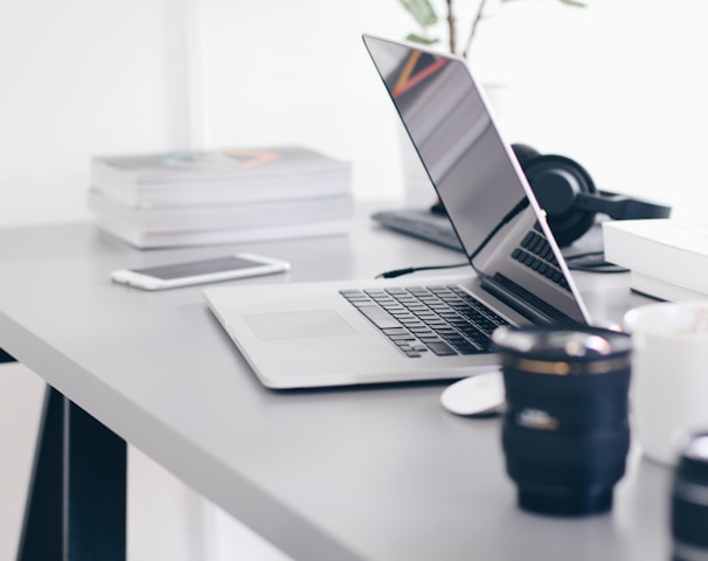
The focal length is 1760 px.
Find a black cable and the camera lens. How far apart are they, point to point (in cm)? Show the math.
Black cable: at (418, 269), depth ≈ 138.8 cm
Camera lens: at (564, 416), depth ≈ 86.2 cm
Offset across the image ≈ 9.2 cm
Depth offset = 138.8 - 86.2 = 52.6 cm
Total distance = √(offset across the image² + depth offset²) = √(9.2² + 52.6²) = 53.4 cm
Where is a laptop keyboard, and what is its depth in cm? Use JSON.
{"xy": [429, 319], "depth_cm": 118.7}
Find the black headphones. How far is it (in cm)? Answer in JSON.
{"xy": [576, 195], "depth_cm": 143.2}
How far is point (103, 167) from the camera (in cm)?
164.9
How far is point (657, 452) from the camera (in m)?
0.939
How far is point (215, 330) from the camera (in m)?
1.211
